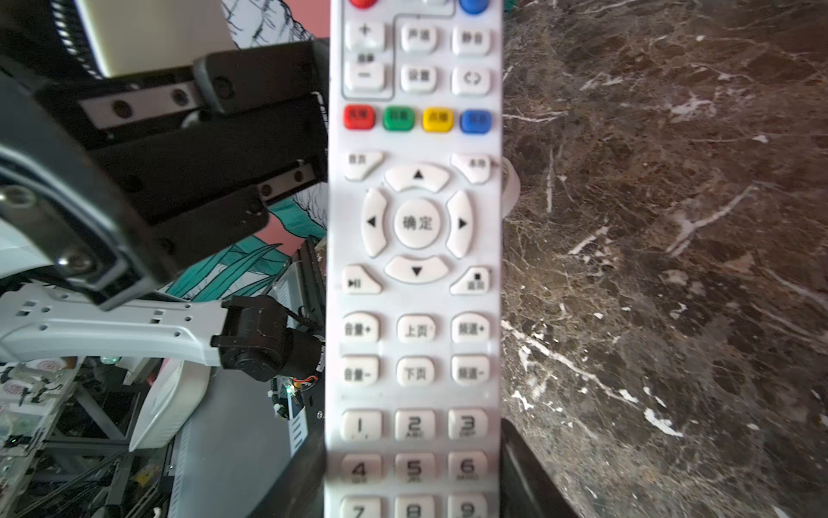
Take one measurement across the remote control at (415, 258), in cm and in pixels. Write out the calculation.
Real span ≈ 4.6 cm
Edge pixels: (328, 258), (500, 259)
Span in pixels = sqrt((500 - 328)^2 + (259 - 258)^2) = 172 px
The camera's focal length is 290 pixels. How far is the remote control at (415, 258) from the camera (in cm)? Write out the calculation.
Depth = focal length * real span / span in pixels = 290 * 4.6 / 172 = 7.8 cm
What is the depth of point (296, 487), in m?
0.06
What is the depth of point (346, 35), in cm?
7.7
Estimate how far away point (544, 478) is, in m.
0.06
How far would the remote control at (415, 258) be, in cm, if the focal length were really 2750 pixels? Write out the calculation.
Depth = focal length * real span / span in pixels = 2750 * 4.6 / 172 = 73.5 cm
